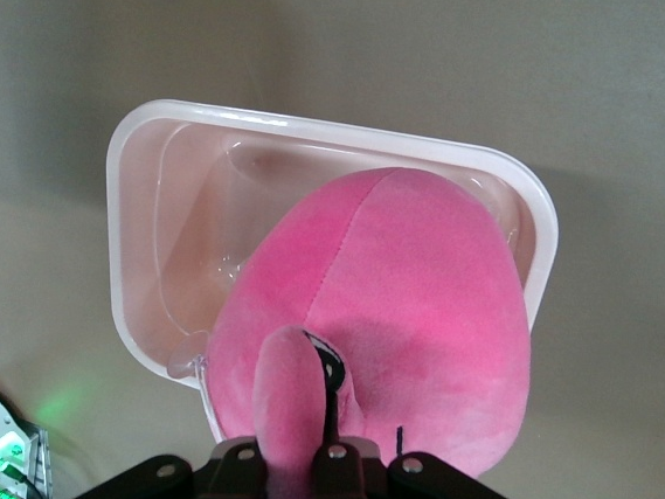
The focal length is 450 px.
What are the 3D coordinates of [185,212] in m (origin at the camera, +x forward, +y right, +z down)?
(0.435, -0.142, -0.036)

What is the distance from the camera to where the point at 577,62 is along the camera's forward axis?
363 mm

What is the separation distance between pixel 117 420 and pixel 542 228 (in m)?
0.636

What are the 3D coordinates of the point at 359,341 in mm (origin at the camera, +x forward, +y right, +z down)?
(166, 10, 34)

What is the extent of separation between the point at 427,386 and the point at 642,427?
39.7 centimetres

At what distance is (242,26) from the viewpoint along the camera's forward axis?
43.0cm

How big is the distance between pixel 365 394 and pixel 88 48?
504 millimetres

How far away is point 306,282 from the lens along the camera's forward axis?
175 millimetres

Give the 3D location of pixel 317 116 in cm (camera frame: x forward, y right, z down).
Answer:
(43.5, -1.5, -12.8)

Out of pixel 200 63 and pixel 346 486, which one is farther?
pixel 200 63

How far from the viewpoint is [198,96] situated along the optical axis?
1.523 ft

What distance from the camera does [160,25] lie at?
0.454m

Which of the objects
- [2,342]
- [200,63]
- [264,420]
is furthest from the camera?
[2,342]

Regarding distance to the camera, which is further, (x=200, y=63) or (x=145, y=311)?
(x=200, y=63)

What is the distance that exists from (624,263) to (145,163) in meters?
0.418

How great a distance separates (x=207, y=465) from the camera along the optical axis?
0.387ft

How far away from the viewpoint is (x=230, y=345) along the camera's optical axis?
0.576 ft

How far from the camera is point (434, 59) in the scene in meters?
0.392

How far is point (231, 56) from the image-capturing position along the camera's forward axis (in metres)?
0.442

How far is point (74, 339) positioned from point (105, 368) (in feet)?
0.198

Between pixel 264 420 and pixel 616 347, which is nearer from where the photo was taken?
pixel 264 420

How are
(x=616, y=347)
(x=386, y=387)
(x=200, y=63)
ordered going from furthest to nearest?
1. (x=200, y=63)
2. (x=616, y=347)
3. (x=386, y=387)

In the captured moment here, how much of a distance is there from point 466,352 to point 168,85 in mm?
426
